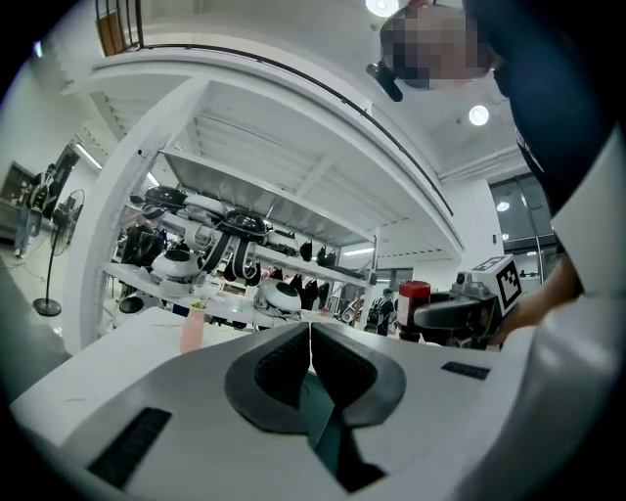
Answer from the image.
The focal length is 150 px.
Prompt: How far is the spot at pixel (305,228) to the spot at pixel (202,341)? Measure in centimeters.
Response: That's roughly 129.7 centimeters.

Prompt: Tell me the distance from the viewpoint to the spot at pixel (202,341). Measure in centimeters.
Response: Estimated at 34.3 centimeters.

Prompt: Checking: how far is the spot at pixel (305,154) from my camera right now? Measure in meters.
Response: It's about 1.711 meters away.

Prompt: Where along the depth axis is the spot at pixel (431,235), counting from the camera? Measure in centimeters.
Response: I'd say 229.8 centimeters.

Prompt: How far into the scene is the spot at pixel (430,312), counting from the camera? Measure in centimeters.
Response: 13.6 centimeters, roughly.

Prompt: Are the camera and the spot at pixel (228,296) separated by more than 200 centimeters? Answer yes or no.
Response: No

